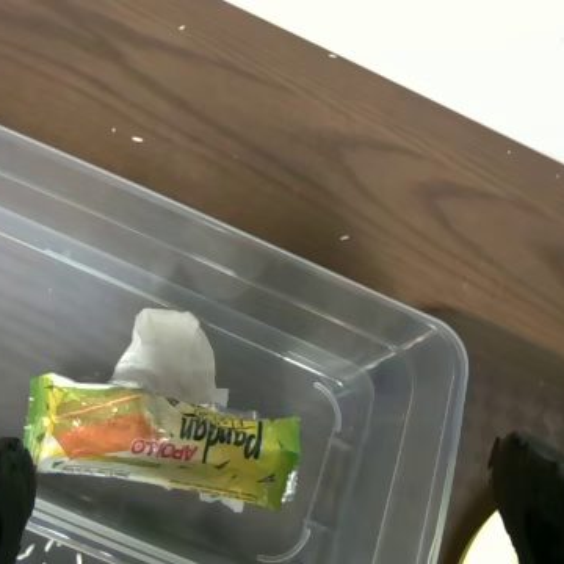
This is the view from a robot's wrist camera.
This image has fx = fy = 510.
**How far does the hand have to reach forward to get level with the green-and-orange wrapper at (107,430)? (in centimeters)**
11.6

**Which way must you shift to be aligned with the green-and-orange wrapper: left or right?**
left

